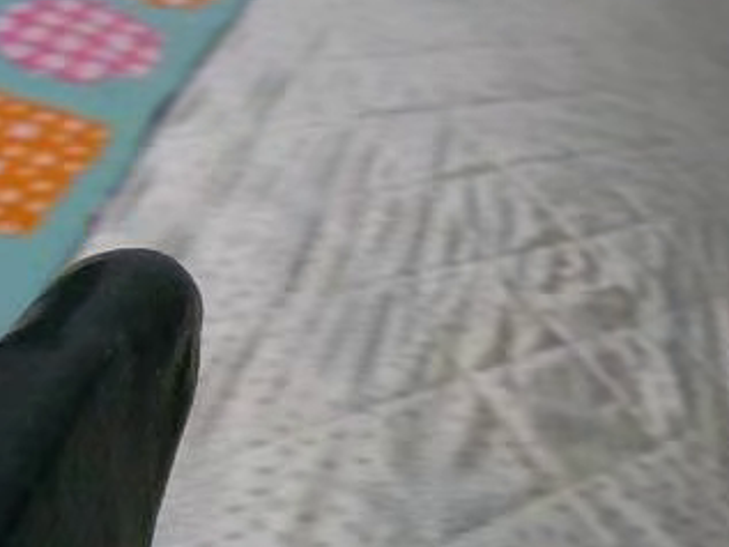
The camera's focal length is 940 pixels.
I want to know how far the spot at x=325, y=419 is from the camera. Measure in centimeters. Reply in plain English.
Answer: The spot at x=325, y=419 lies at roughly 55.1 cm from the camera.
Guess how far the spot at x=486, y=214 is from the lens. Measure in centimeters. Reply in plain English.
Answer: The spot at x=486, y=214 sits 74.1 cm from the camera.
Judging from the image, how far is the spot at x=10, y=467 from the spot at x=134, y=51 in centimeters? Reply in plain English.
Answer: The Euclidean distance from the spot at x=10, y=467 to the spot at x=134, y=51 measures 74.8 cm.
quick check: the spot at x=10, y=467 or the spot at x=249, y=152 closer to cam? Reply in plain English.
Answer: In this photo, of the spot at x=10, y=467 and the spot at x=249, y=152, the one closer to the camera is the spot at x=10, y=467.
Estimate how far the spot at x=300, y=401 lies from the spot at x=182, y=155 in the physical scene. Measure in centimeters. Reply in plain English.
Answer: As the crow flies, the spot at x=182, y=155 to the spot at x=300, y=401 is 23.5 cm.
Estimate depth: the spot at x=182, y=155. Measure in centimeters. Reply in plain English.
Answer: Relative to the camera, the spot at x=182, y=155 sits at a depth of 69.7 cm.
